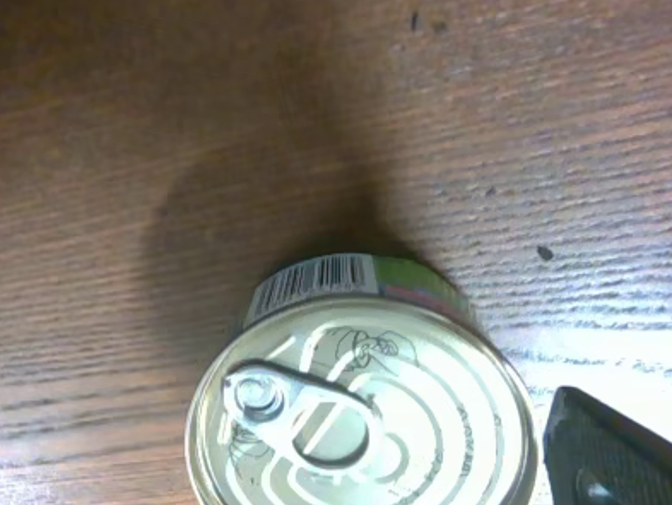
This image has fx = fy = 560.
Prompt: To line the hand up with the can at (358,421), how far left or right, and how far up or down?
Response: 1.9 cm to the right; 2.0 cm down

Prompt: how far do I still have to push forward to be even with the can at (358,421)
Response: approx. 1.9 cm

